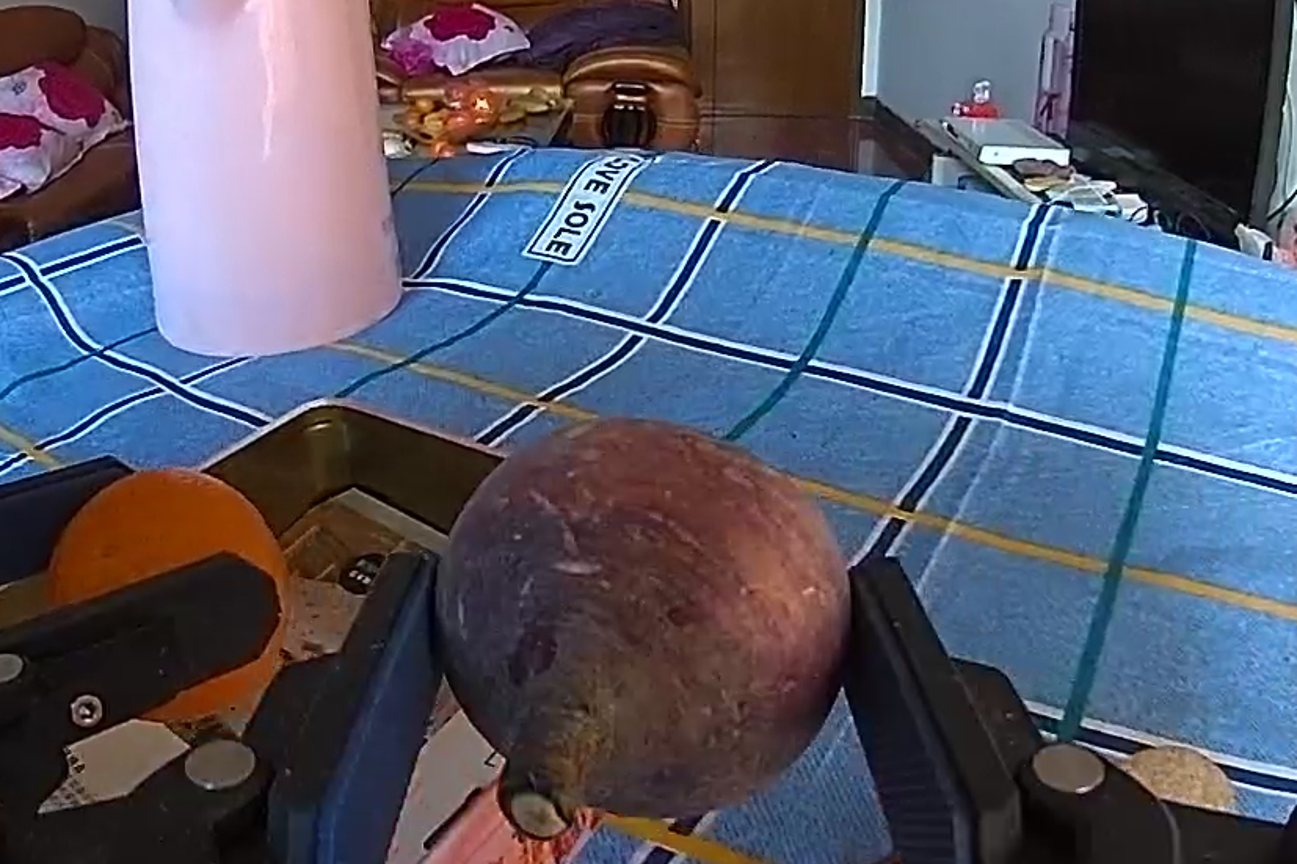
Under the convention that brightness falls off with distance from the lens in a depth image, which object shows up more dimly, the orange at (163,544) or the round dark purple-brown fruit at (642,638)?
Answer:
the orange
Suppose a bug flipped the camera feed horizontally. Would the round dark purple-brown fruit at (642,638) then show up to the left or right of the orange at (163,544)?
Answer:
left
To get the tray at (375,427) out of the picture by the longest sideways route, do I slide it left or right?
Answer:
right
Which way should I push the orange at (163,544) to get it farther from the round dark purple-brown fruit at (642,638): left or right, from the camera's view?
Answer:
left
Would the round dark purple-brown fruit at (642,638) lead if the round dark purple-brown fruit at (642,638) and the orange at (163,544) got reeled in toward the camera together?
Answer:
yes
